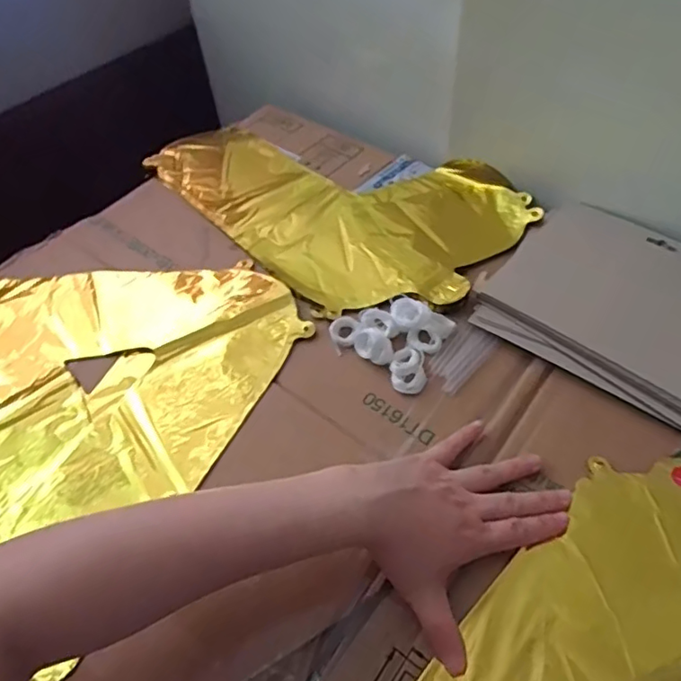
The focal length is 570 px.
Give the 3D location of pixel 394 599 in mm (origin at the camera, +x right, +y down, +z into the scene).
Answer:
(35, 166, 366)

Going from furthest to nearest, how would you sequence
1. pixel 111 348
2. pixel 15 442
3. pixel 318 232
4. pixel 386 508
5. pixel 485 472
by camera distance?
1. pixel 318 232
2. pixel 111 348
3. pixel 15 442
4. pixel 485 472
5. pixel 386 508

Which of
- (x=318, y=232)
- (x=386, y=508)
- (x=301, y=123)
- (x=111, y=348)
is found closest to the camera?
(x=386, y=508)

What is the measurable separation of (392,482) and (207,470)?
152 millimetres

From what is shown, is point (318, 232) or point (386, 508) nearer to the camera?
point (386, 508)

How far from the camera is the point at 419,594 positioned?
341mm

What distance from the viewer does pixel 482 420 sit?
1.439 ft

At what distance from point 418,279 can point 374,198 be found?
0.137 m

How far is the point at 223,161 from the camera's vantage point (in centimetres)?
68.1

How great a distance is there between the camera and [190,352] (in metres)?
0.488

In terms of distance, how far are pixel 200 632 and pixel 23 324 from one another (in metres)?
0.323

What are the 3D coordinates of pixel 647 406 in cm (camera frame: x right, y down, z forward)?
(23.7, 5.1, 43.7)

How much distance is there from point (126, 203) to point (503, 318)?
427mm

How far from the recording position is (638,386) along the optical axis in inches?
17.57

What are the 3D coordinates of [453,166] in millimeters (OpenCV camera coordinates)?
(128, -198, 642)

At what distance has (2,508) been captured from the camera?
417mm

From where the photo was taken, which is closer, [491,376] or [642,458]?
[642,458]

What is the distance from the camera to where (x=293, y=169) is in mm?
659

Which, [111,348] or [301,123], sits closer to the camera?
[111,348]

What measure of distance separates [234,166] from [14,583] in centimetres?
51.0

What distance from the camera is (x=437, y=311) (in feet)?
1.647

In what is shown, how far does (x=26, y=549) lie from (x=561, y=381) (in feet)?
1.268

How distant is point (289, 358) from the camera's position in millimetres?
483
